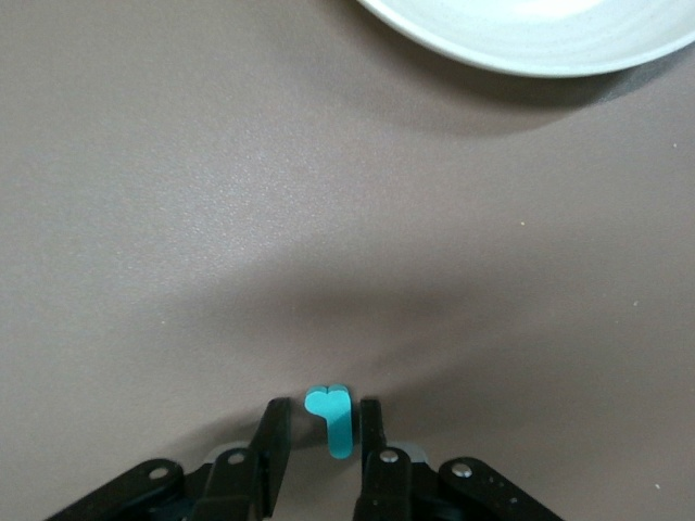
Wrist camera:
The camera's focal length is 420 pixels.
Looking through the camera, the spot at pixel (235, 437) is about 6.2 inches away.
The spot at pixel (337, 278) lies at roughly 6.3 inches from the camera.
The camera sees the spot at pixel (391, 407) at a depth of 6.4 inches.
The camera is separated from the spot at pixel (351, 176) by 6.3 inches.
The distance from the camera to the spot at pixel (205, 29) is 6.1 inches.
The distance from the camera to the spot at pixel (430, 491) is 4.3 inches.
